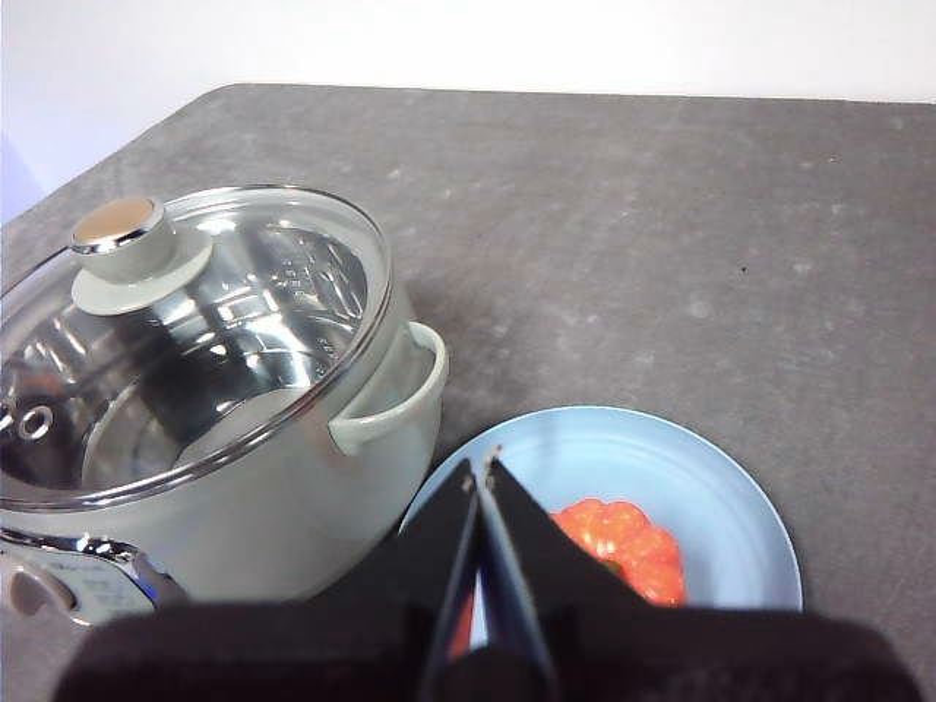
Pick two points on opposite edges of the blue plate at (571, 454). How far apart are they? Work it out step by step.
Real size ≈ 18.1 cm
Edge pixels: (458, 450), (791, 542)
Apparent size = √((791 - 458)² + (542 - 450)²) = 345 px
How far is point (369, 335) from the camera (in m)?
0.310
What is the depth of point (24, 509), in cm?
27.0
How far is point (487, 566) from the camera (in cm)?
11.0
